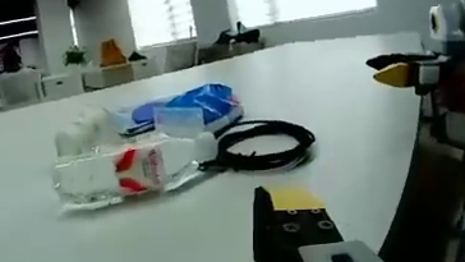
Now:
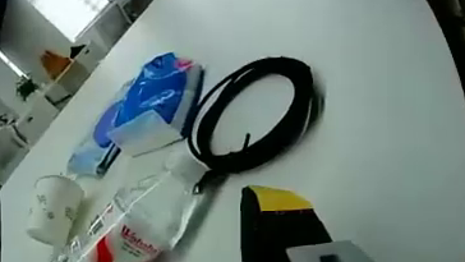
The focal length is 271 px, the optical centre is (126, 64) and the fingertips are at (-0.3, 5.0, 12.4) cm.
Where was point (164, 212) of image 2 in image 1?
[177, 162]
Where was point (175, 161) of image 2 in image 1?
[205, 136]
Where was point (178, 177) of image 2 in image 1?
[198, 147]
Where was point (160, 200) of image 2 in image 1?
[180, 153]
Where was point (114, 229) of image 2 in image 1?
[145, 148]
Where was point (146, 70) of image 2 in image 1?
[207, 87]
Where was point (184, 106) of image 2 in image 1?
[220, 122]
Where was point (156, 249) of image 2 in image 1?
[159, 182]
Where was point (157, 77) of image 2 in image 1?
[213, 95]
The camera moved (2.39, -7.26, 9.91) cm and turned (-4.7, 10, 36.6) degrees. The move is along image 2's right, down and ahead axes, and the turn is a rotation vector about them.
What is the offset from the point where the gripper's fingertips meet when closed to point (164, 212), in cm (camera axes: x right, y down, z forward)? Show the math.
Match in image 1: (177, 162)
Lens distortion: too large to triangulate
Depth ≈ 19.0 cm
Right of the camera ≈ 3.0 cm
Down from the camera ≈ 11.7 cm
From the fingertips = (right, down, depth) - fingertips = (3.0, 11.7, 19.0) - (-0.3, 5.0, 12.4) = (3.3, 6.7, 6.6) cm
Is that point where the fingertips would close? no
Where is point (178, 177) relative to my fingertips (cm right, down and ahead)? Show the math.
Match in image 1: (198, 147)
Lens distortion: too large to triangulate
Depth ≈ 20.3 cm
Right of the camera ≈ 4.2 cm
Down from the camera ≈ 9.1 cm
From the fingertips = (right, down, depth) - fingertips = (4.2, 9.1, 20.3) - (-0.3, 5.0, 12.4) = (4.5, 4.1, 7.9) cm
Is that point where the fingertips would close? no
